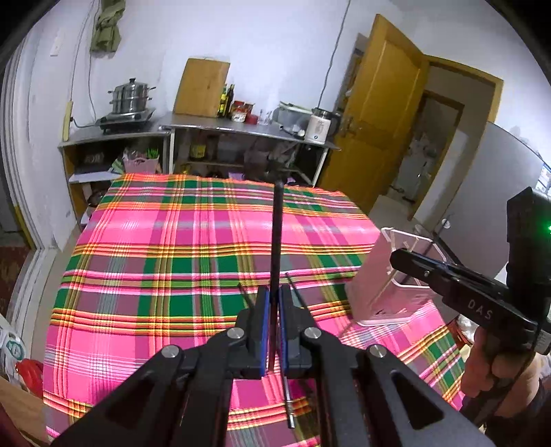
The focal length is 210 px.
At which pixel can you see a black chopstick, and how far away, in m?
(276, 241), 0.103 m

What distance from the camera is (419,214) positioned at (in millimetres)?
2555

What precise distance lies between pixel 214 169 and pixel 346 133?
41.22 inches

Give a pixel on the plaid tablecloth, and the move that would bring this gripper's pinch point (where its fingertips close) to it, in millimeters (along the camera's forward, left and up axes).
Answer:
(172, 248), offset (216, 176, 14)

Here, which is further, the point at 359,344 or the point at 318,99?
the point at 318,99

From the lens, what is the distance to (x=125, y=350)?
0.629ft

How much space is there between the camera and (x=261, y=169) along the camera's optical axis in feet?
4.948

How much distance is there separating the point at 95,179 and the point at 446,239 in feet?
6.812

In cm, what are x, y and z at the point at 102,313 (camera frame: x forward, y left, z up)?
(21.3, 24.1, -10.9)

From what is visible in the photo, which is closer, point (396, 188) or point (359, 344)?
point (359, 344)

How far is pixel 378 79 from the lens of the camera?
112.8cm

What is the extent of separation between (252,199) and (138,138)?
0.971 metres

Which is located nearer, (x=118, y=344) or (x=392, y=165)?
(x=118, y=344)

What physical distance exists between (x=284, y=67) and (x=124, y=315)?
1.756 meters

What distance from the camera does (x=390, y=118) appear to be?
1400mm

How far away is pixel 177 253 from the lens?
34.1 cm

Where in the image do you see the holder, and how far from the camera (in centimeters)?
(389, 285), 26.5 centimeters

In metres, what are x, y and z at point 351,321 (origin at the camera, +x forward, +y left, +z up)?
(0.320, -0.133, -0.143)

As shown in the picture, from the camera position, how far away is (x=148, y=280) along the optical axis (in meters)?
0.283

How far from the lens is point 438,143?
2.580 m
